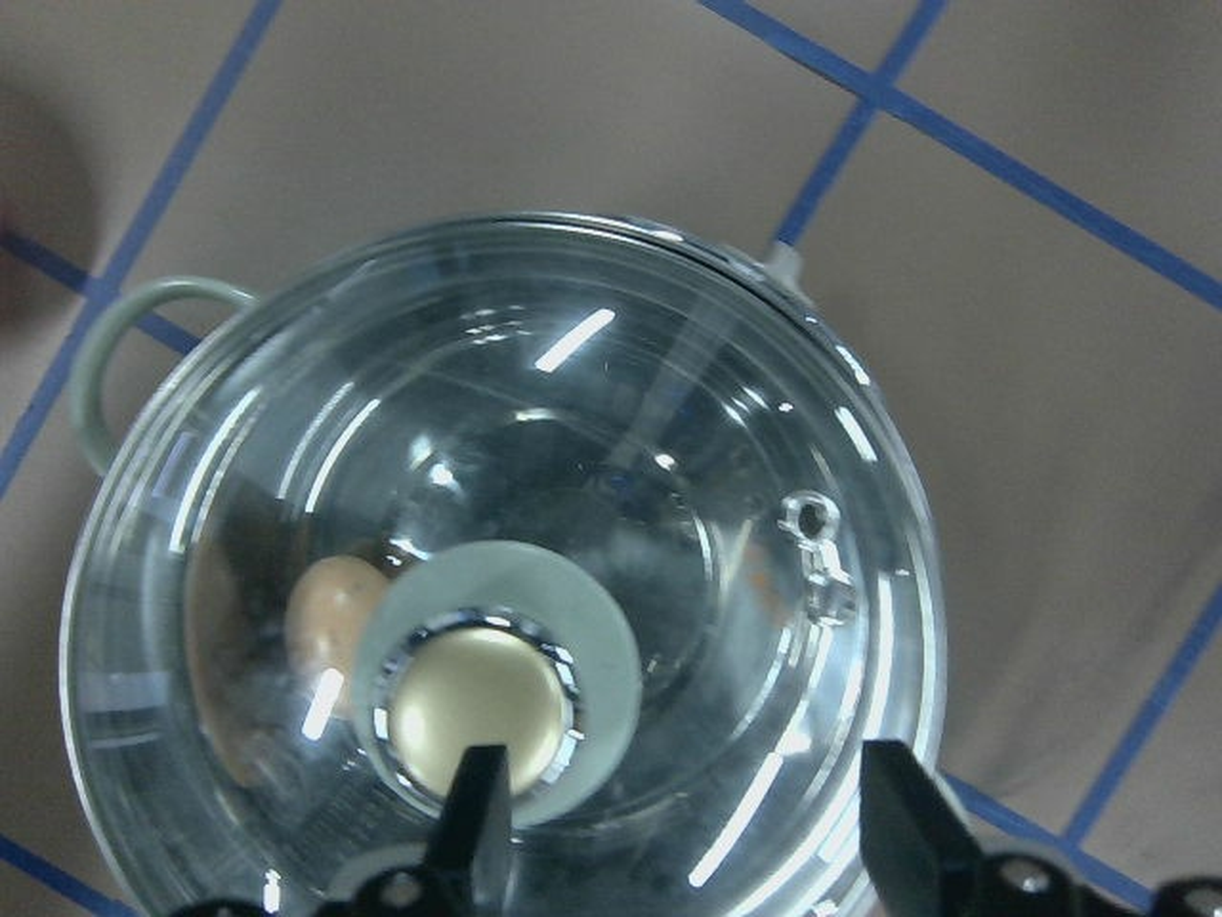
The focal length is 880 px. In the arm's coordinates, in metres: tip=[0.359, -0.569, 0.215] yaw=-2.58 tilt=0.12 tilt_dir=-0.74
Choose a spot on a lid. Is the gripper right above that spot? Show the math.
Lid: at (545, 486)
Where the gripper would land: (664, 629)
Error right in the image ≈ -0.043 m
Error up in the image ≈ 0.053 m
Image right, in the arm's axes = (cos(yaw), sin(yaw)) = (cos(-2.58), sin(-2.58)) = (-0.846, -0.533)
Image up, in the arm's axes = (-sin(yaw), cos(yaw)) = (0.533, -0.846)
Move = error right × image right + error up × image up = -0.043 × (-0.846, -0.533) + 0.053 × (0.533, -0.846) = (0.065, -0.022) m
Goal = tip + move = (0.359, -0.569) + (0.065, -0.022) = (0.424, -0.591) m
Distance to move = √(0.065² + (-0.022)²) = 0.069 m
Lined up (within 0.02 m)? 0.069 ≥ 0.02, so no
